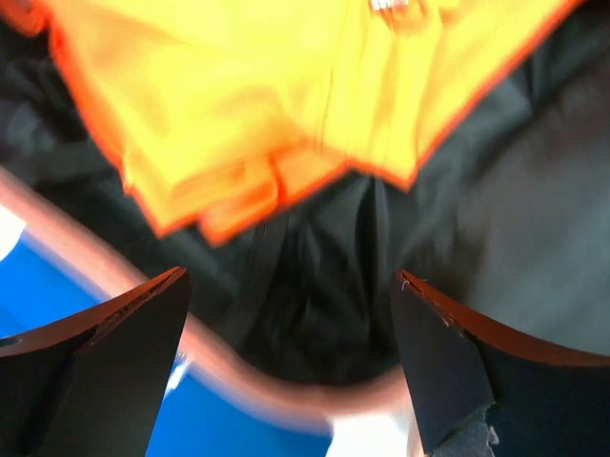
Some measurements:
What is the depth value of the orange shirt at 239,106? 239 millimeters
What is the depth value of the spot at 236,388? 233 millimeters
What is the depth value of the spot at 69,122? 286 millimeters
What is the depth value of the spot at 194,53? 232 millimeters
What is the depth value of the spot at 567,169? 207 millimeters
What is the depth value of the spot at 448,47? 239 millimeters
